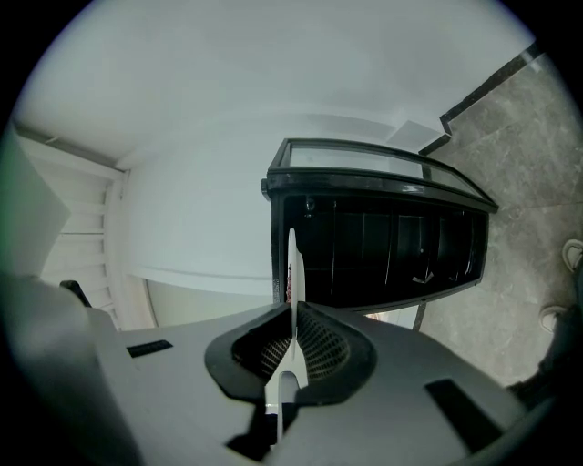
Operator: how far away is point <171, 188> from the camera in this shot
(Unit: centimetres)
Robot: 85
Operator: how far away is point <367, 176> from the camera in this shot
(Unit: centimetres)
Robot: 31
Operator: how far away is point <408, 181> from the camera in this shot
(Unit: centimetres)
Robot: 30
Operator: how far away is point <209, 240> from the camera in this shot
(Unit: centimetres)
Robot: 85
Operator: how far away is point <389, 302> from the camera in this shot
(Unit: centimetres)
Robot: 38
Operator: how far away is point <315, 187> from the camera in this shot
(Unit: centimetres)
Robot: 33
